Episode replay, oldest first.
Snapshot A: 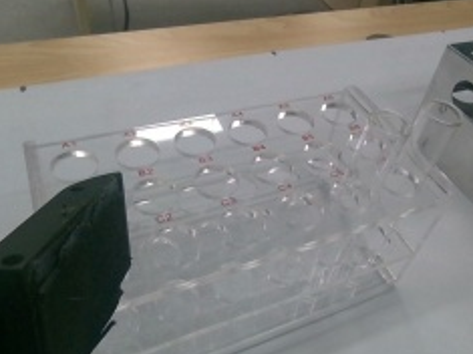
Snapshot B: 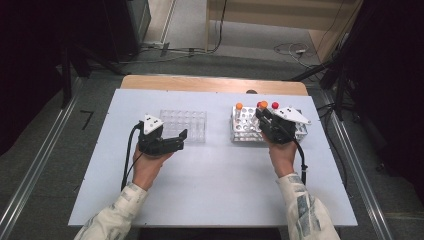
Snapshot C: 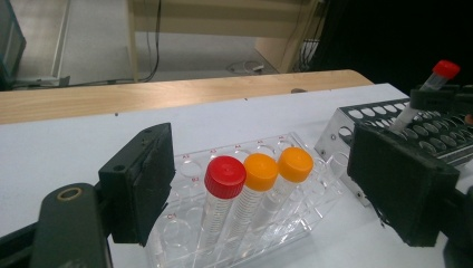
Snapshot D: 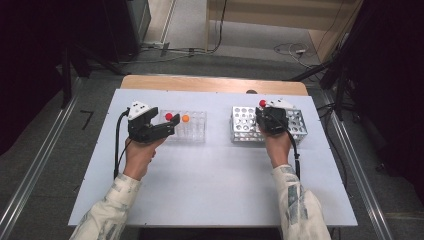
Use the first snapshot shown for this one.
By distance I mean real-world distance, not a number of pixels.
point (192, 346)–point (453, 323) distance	13.0 cm.
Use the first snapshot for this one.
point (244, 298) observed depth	17.7 cm.
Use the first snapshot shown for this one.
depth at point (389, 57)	39.8 cm.
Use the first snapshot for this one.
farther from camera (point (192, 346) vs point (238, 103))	Point (238, 103).
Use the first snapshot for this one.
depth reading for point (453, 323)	21.1 cm.
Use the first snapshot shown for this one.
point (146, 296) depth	13.6 cm.
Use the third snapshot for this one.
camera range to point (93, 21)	216.3 cm.
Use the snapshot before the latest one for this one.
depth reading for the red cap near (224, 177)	12.1 cm.
